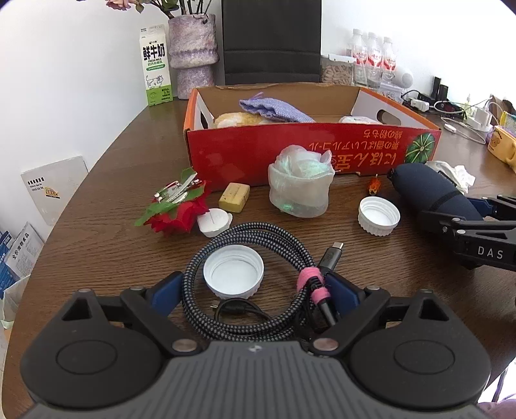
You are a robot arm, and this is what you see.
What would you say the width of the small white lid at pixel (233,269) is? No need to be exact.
4 centimeters
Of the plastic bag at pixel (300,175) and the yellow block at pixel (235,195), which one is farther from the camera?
the yellow block
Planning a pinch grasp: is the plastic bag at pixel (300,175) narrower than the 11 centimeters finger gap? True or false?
true
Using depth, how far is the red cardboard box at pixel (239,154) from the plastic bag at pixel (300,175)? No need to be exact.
7 centimeters
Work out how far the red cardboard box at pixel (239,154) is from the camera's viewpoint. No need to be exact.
22 centimeters
